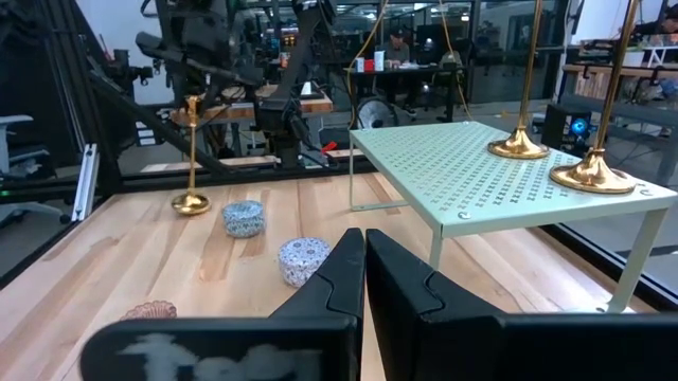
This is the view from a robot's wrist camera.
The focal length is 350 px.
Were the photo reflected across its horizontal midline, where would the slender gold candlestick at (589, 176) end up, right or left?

right

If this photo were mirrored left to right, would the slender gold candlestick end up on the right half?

no

